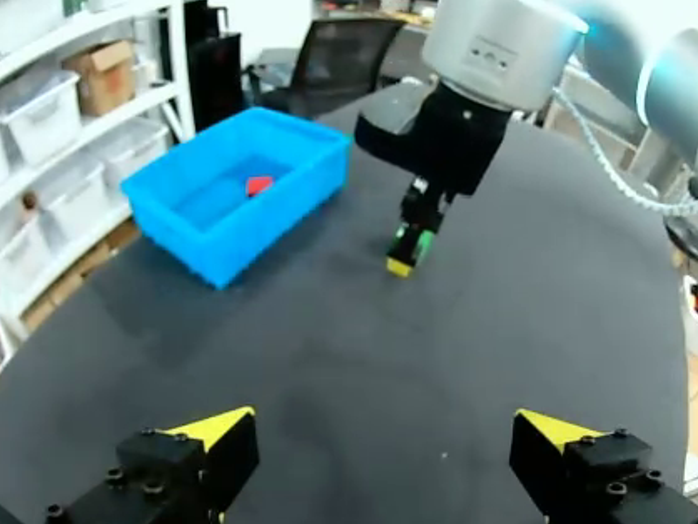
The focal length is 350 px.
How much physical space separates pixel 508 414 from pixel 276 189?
0.290 meters

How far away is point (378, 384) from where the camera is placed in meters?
0.268

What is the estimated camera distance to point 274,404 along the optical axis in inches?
9.86

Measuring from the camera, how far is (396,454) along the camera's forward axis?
0.751ft

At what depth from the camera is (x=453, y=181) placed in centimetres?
25.4

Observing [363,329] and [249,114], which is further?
[249,114]

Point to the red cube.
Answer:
[259,186]

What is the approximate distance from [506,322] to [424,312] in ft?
0.279

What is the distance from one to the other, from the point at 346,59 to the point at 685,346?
137.6 cm

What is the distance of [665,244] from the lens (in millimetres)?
455

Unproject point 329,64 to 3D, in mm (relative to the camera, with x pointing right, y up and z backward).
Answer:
(-89, 759, -1201)

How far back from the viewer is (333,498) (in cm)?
20.4

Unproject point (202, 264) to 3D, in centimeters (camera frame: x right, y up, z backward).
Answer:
(-13.4, -0.1, -30.4)

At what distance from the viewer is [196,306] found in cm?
30.9

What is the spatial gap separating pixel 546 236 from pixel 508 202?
0.077m

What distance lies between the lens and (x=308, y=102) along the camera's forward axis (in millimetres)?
1286

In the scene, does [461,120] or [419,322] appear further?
[419,322]

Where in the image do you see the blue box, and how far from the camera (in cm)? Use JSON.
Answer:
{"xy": [227, 236], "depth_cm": 30.2}

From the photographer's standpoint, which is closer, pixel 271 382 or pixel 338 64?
pixel 271 382
